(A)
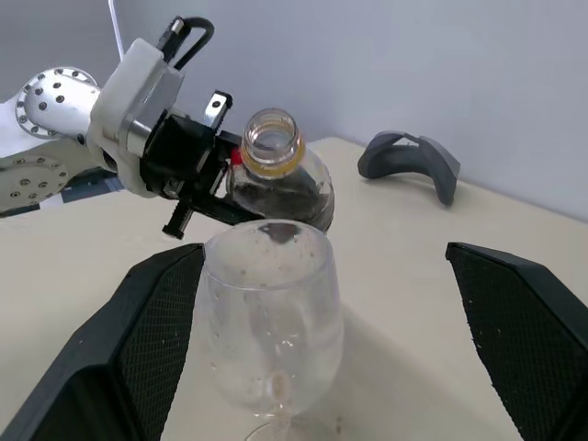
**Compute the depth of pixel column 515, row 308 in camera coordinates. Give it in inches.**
Approximately 2.9 inches

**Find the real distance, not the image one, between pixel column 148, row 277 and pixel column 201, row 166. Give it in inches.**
Approximately 5.8 inches

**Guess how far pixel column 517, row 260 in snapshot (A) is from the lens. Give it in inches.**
Approximately 3.1 inches

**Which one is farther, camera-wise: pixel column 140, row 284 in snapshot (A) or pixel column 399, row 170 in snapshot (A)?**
Pixel column 399, row 170 in snapshot (A)

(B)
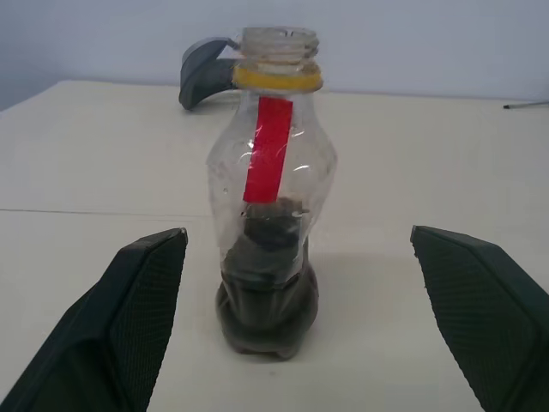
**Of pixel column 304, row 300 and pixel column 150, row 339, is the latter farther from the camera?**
No

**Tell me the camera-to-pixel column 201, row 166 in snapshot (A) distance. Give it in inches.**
Approximately 8.4 inches

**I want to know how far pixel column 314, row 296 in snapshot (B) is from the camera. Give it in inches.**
Approximately 7.3 inches

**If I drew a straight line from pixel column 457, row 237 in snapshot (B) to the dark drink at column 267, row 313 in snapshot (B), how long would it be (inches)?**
Approximately 4.0 inches

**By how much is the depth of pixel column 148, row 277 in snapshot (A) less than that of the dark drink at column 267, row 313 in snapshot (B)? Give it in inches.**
3.5 inches

